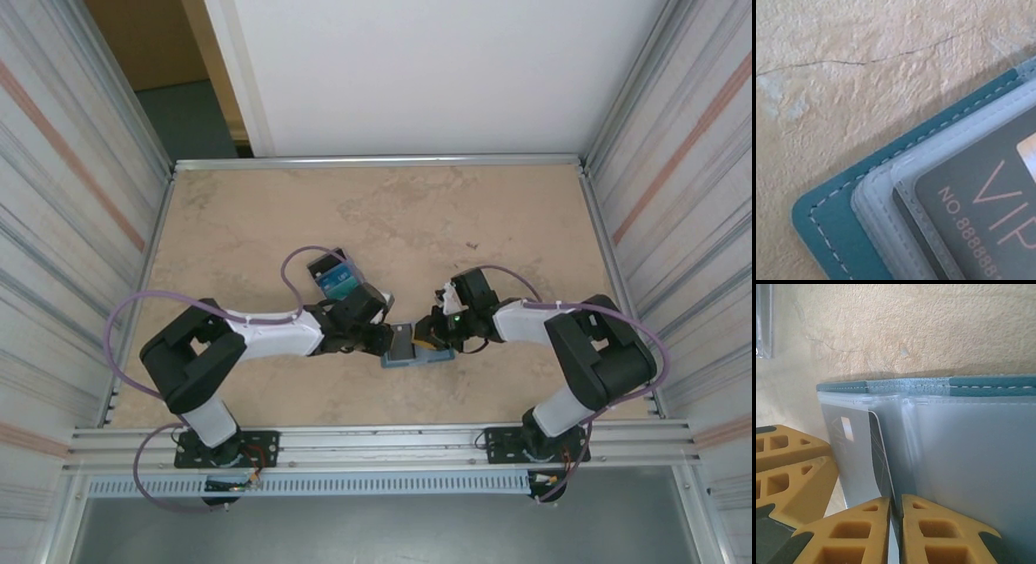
### distance camera the open card holder @ <826, 219>
94 millimeters

### At what distance from the camera does the surface at <1004, 180> appear?
93 millimeters

### How much is the distance from the surface at <798, 251> to the surface at <870, 25>?
49 millimeters

### Give the depth of the surface at <798, 251> relative to the camera.
96 millimeters

